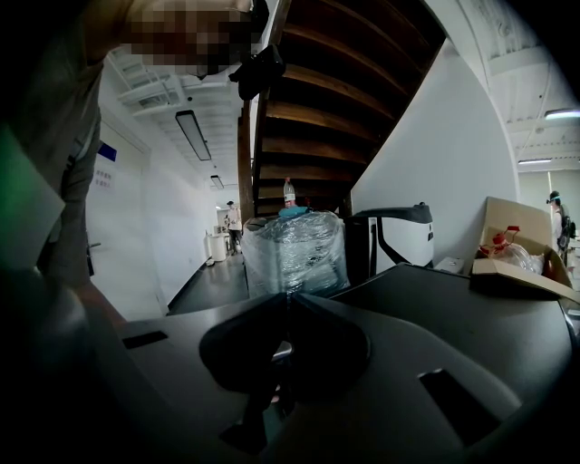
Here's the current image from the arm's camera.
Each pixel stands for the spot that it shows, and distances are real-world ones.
The distance from the spot at pixel <351, 289> to the spot at pixel <188, 236> is 3.30 m.
The distance from the spot at pixel <243, 152> to the spot at pixel <397, 199> is 1.71 m.
The distance from the spot at pixel <183, 227> to the spot at pixel <383, 189> is 3.38 m.
Between the spot at pixel <321, 122> and the spot at pixel <397, 199>, the one more in the foreground is the spot at pixel <321, 122>.
Comparing the spot at pixel <383, 189> with the spot at pixel <183, 227>, the object at greater depth is the spot at pixel <183, 227>.
The depth at the spot at pixel <188, 236> is 2.63 m.
The z-distance from the camera to the spot at pixel <351, 289> is 0.35 m.
The picture puts the spot at pixel <243, 152> at a depth of 1.40 m.
